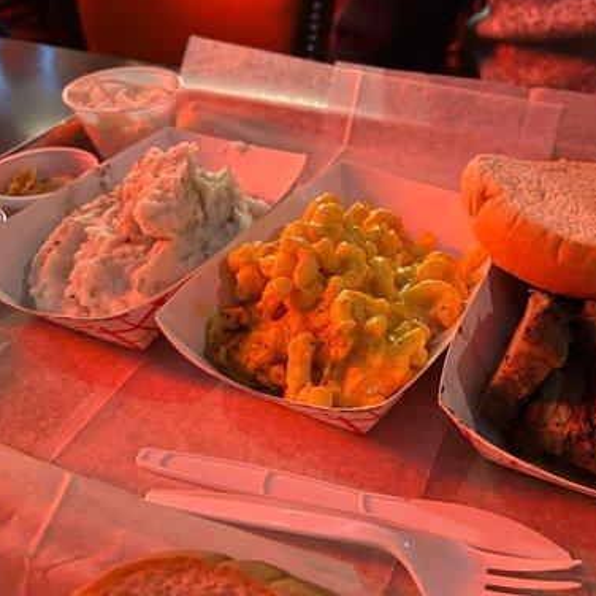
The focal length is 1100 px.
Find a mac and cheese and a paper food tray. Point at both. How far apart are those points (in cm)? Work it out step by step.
Mac and cheese: pixel (338, 308), depth ~ 43.0 cm
Paper food tray: pixel (490, 351), depth ~ 45.3 cm
Offset across the image ~ 6.4 cm
Depth offset = 45.3 - 43.0 = 2.3 cm
Straight-line distance = sqrt(offset across the image**2 + depth offset**2) = sqrt(6.4**2 + 2.3**2) = 6.8 cm
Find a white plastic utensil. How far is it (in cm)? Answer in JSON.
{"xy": [355, 503], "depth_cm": 40.0}
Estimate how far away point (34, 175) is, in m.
0.54
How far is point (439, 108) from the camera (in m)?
0.58
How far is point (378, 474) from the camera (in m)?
0.42
